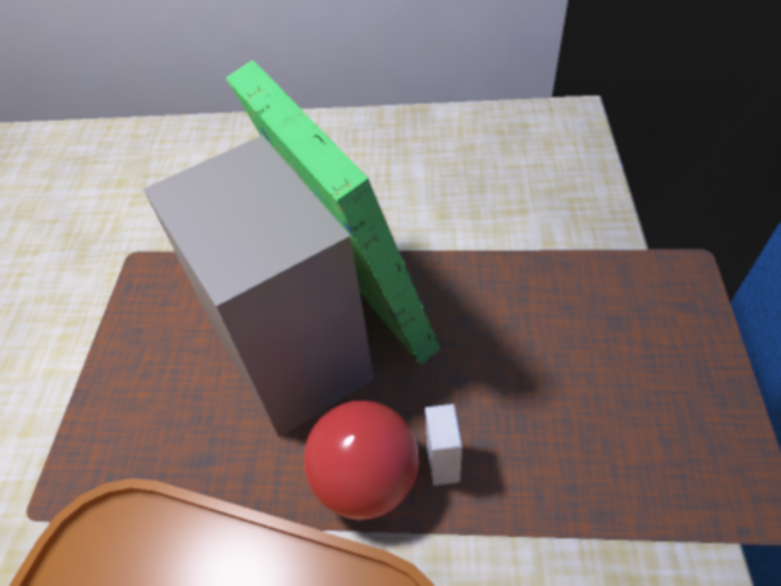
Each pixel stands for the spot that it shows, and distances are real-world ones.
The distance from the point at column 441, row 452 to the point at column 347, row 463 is 54 millimeters.
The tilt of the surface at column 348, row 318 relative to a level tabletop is 90 degrees.
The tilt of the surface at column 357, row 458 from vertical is 67 degrees.
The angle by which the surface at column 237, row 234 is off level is 0 degrees.
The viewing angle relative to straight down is 37 degrees.
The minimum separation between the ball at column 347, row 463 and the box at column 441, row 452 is 7 millimeters.
